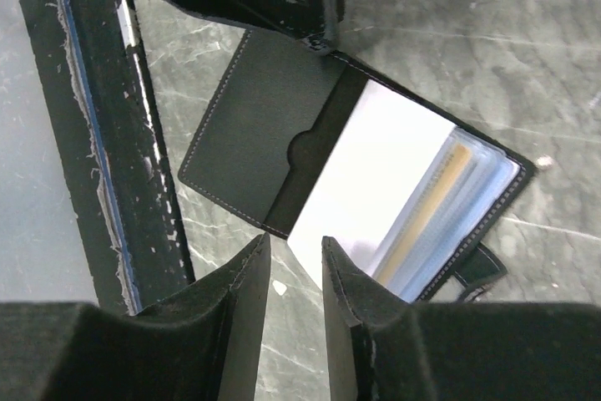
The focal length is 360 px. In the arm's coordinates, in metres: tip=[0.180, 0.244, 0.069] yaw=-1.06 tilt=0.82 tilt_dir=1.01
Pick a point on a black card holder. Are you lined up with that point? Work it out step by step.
Black card holder: pixel (287, 93)
Where the gripper would land if lowered vertically: (331, 224)
Offset right in the picture ≈ -0.029 m
Offset up in the picture ≈ 0.065 m
Picture right, in the arm's axes = (cos(yaw), sin(yaw)) = (cos(-1.06), sin(-1.06)) = (0.489, -0.872)
Picture up, in the arm's axes = (-sin(yaw), cos(yaw)) = (0.872, 0.489)
Move = offset right × picture right + offset up × picture up = -0.029 × (0.489, -0.872) + 0.065 × (0.872, 0.489) = (0.042, 0.057) m
Target = tip + move = (0.180, 0.244) + (0.042, 0.057) = (0.222, 0.301) m
Length of the move = √(0.042² + 0.057²) = 0.071 m
Lined up (within 0.02 m)? 0.071 ≥ 0.02, so no
